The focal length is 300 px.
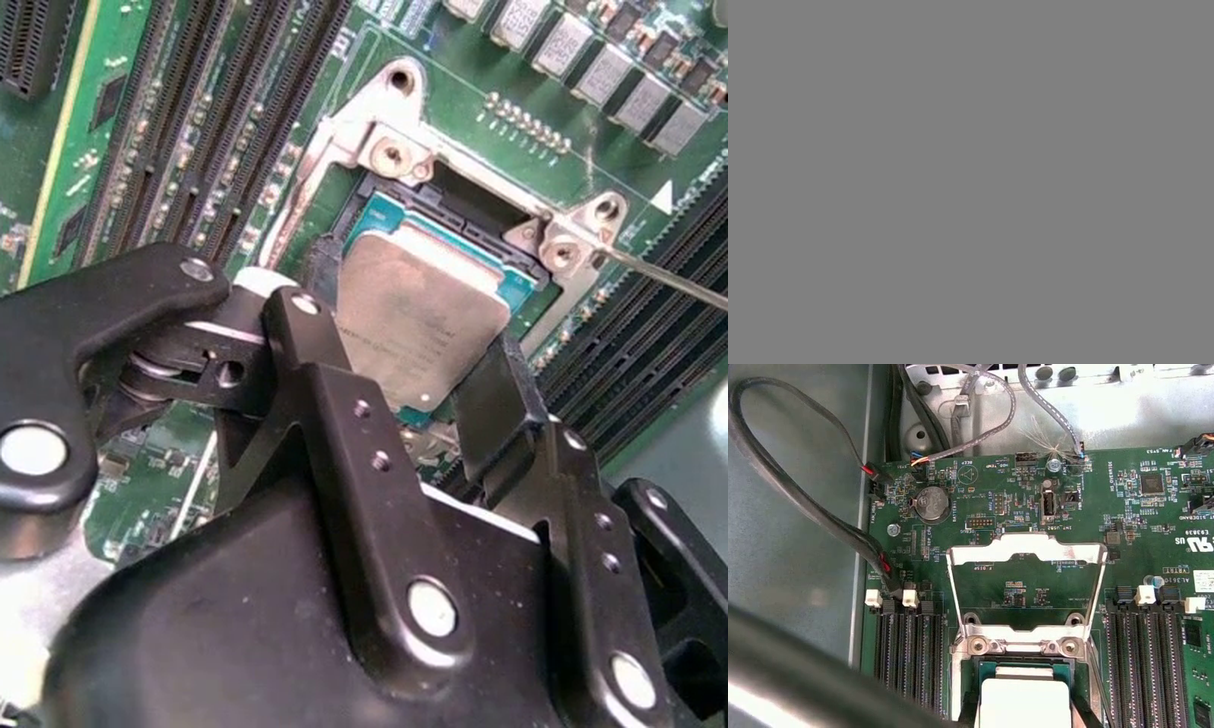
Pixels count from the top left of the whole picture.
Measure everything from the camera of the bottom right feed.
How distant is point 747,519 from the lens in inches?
3.96

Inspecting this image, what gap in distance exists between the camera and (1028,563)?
0.544 ft

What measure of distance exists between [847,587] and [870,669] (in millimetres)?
48

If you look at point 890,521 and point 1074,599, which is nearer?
point 1074,599

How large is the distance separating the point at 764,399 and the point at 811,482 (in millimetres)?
36

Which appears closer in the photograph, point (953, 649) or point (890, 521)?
point (953, 649)

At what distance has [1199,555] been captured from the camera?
0.155m

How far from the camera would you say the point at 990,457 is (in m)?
0.179

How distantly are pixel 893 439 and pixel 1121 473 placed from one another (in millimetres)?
147

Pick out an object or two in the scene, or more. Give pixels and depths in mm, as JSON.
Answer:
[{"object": "cpu cover", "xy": [1026, 546], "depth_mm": 120}]

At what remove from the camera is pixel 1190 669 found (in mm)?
139

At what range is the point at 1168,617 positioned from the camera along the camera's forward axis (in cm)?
14.8

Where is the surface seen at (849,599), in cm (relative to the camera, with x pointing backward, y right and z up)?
(-16.5, -6.7, -2.8)

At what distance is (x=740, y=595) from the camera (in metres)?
0.097

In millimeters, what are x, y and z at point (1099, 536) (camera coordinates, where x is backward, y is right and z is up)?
(-163, 70, 7)

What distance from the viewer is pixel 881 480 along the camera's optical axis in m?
0.169

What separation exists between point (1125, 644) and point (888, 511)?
5.90 inches

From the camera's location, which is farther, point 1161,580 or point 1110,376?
point 1110,376
